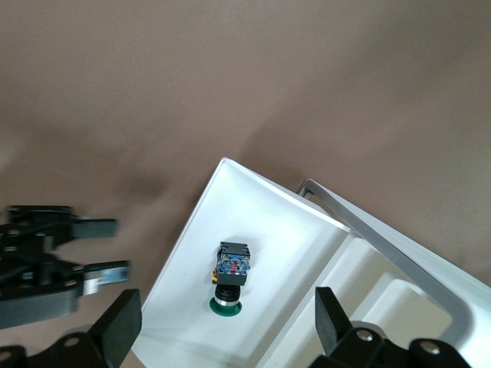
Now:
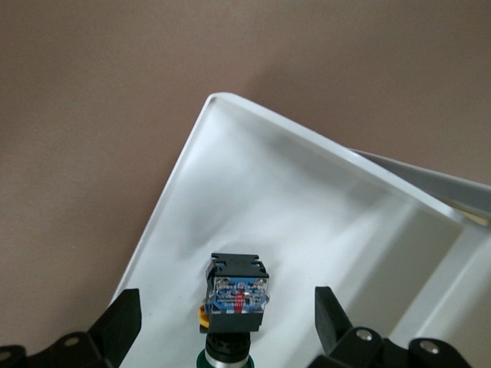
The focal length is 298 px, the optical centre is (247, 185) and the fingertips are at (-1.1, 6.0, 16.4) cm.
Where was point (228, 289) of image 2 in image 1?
[228, 260]
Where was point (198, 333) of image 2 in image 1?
[211, 285]
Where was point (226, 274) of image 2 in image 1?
[227, 252]
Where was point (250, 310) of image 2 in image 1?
[240, 273]
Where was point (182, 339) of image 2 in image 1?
[202, 291]
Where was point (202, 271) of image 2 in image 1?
[215, 251]
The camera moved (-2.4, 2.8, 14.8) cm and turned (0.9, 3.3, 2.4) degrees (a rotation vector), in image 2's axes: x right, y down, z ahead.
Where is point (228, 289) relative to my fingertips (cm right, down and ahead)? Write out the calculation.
Match in image 1: (228, 260)
Lens distortion: small, but the point shifts too little to triangulate reliably
Depth ≈ 17.7 cm
Right of the camera = (x - centre x) × depth / focal length = (228 - 247) × 17.7 / 298 = -1.1 cm
Down from the camera = (y - centre y) × depth / focal length = (289 - 185) × 17.7 / 298 = 6.2 cm
Offset = (right, down, depth) - fingertips = (-1.1, 6.2, 17.7) - (-1.1, 6.0, 16.4) = (0.0, 0.2, 1.3) cm
Between the fingers? maybe
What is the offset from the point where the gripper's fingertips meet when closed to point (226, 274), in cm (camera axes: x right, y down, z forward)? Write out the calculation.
Match in image 1: (227, 252)
Lens distortion: small, but the point shifts too little to triangulate reliably
Depth ≈ 18.0 cm
Right of the camera = (x - centre x) × depth / focal length = (226 - 247) × 18.0 / 298 = -1.3 cm
Down from the camera = (y - centre y) × depth / focal length = (274 - 185) × 18.0 / 298 = 5.4 cm
Offset = (right, down, depth) - fingertips = (-1.3, 5.4, 18.0) - (-1.1, 6.0, 16.4) = (-0.2, -0.6, 1.6) cm
Between the fingers? no
